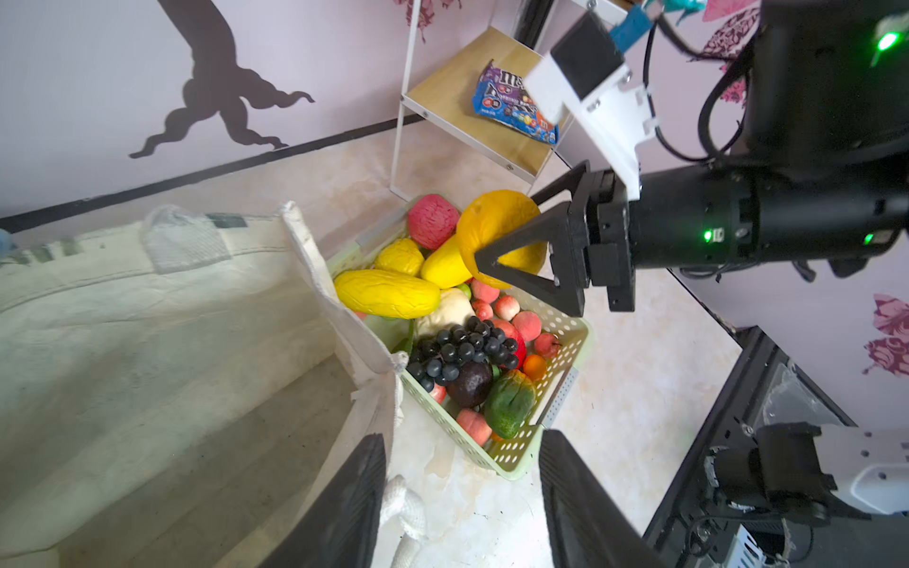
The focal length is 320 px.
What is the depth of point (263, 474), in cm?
32.1
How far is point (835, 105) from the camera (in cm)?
11.9
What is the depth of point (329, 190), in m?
0.510
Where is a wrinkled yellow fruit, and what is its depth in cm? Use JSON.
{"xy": [380, 292], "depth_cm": 35.7}
